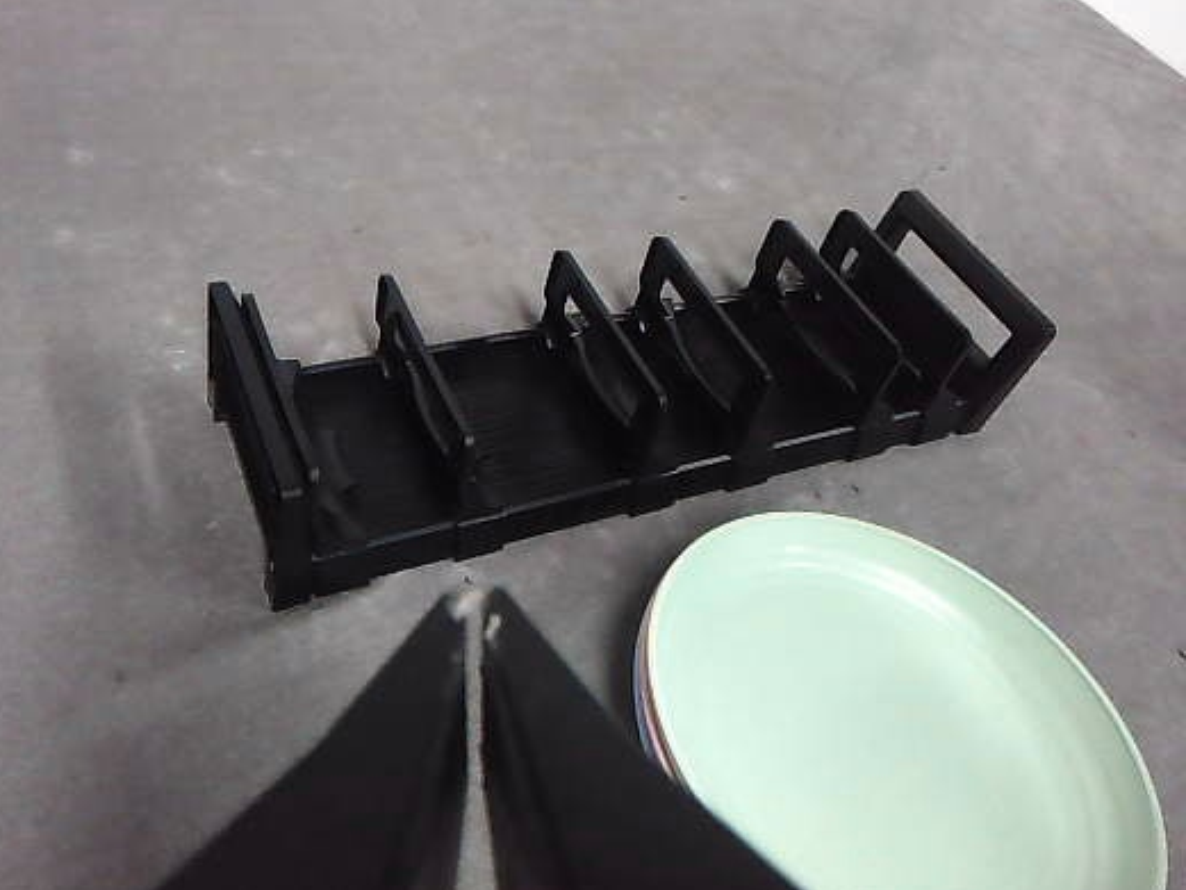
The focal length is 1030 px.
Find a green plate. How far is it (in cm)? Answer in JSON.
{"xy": [854, 695], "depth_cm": 44.3}
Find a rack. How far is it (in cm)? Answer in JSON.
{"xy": [415, 454], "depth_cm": 48.5}
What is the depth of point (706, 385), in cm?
51.8
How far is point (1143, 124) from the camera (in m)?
0.87
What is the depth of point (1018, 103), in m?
0.85
